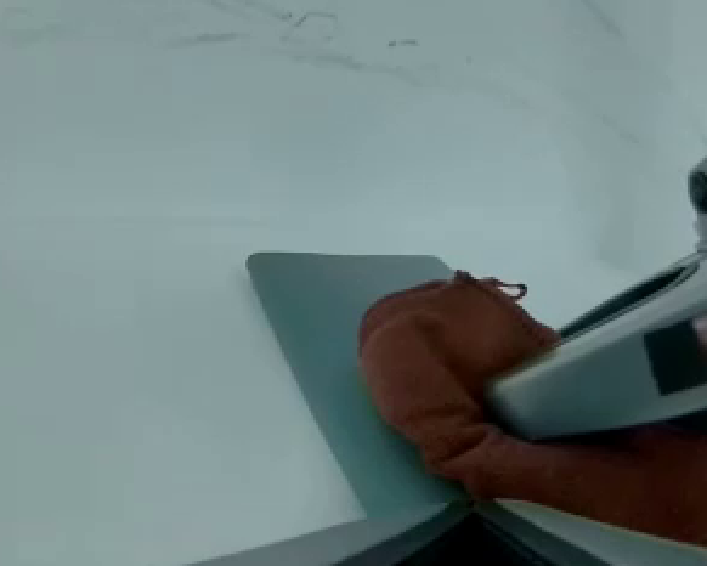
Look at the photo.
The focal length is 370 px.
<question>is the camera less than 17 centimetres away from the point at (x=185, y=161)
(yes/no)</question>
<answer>No</answer>
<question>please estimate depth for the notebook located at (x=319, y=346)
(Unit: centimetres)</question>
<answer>18.6 centimetres</answer>
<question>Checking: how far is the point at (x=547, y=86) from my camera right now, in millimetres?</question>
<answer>356 millimetres</answer>
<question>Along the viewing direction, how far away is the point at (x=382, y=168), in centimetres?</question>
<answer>34.3 centimetres</answer>
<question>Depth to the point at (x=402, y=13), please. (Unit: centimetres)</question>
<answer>27.9 centimetres</answer>
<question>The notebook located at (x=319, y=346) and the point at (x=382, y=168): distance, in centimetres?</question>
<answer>21.2 centimetres</answer>
